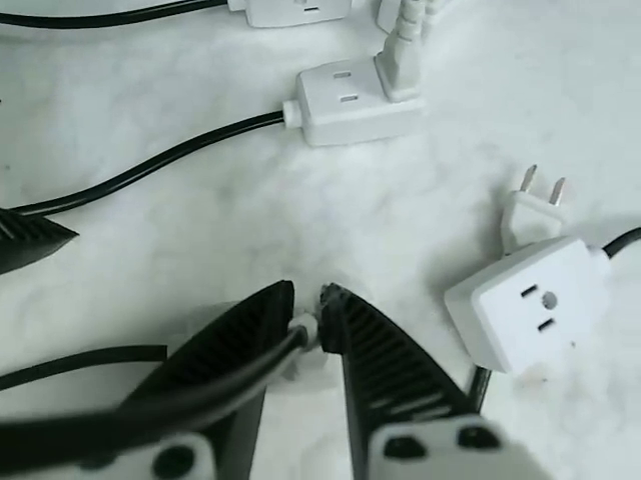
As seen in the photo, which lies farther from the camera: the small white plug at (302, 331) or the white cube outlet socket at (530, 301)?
white cube outlet socket

